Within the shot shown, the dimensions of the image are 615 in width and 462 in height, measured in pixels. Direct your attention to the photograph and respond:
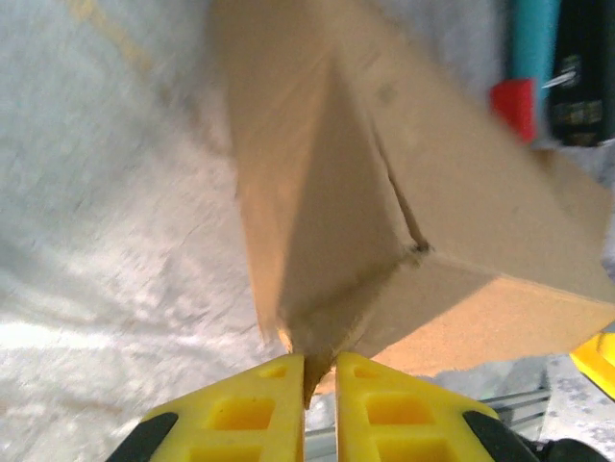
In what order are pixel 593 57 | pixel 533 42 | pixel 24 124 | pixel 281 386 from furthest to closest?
pixel 593 57 → pixel 533 42 → pixel 24 124 → pixel 281 386

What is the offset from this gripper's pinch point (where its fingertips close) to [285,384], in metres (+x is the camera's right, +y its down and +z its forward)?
(-0.006, -0.005, -0.020)

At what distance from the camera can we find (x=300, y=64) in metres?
0.117

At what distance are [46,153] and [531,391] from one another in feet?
2.462

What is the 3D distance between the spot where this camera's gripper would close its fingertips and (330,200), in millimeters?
43

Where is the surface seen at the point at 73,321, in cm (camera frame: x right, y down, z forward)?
(-10.5, 4.0, 16.5)

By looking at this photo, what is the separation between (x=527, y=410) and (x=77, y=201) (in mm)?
735

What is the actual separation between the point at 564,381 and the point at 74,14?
873mm

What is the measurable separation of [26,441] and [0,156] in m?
0.121

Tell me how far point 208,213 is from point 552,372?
0.785 metres

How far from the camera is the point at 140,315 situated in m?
0.183

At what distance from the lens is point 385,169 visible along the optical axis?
83mm

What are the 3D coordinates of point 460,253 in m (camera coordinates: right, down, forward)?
(0.034, 0.005, 0.087)

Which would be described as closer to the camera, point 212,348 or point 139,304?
point 139,304

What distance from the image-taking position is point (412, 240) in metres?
0.077

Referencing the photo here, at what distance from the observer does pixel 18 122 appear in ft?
0.459

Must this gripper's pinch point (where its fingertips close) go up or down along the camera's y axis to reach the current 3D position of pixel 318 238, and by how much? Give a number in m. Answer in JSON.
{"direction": "up", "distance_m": 0.033}

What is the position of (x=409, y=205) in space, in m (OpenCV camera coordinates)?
(0.021, -0.006, 0.080)

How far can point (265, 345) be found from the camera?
237 mm

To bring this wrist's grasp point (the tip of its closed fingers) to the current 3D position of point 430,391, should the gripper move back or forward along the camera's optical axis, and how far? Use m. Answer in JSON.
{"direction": "back", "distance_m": 0.024}

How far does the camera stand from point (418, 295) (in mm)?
88

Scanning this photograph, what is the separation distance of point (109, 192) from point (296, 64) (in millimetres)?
102

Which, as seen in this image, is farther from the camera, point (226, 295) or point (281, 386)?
point (226, 295)

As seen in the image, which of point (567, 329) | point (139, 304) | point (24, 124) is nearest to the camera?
point (24, 124)

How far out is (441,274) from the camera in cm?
8.5

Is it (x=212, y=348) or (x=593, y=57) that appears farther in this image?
(x=593, y=57)

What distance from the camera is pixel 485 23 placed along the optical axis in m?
0.333
